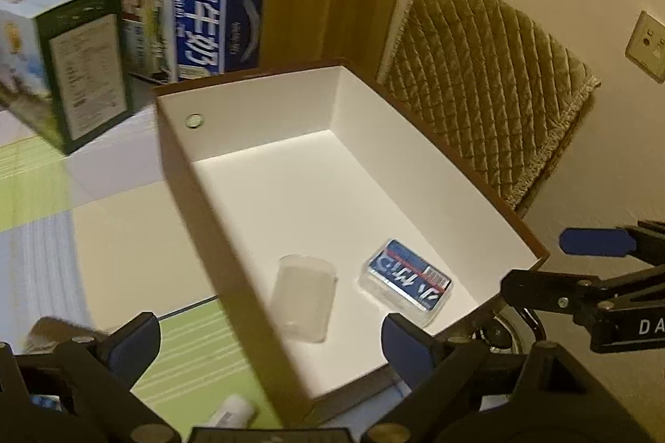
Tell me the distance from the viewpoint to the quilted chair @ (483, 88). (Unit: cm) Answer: 63.6 centimeters
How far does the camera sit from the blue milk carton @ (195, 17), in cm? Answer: 47.1 centimeters
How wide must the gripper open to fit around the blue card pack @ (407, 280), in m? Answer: 0.058 meters
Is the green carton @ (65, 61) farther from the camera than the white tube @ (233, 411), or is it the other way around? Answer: the green carton
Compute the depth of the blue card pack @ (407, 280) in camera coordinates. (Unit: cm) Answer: 35.6 centimeters
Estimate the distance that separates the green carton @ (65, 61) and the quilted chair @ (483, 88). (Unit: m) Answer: 0.665 meters
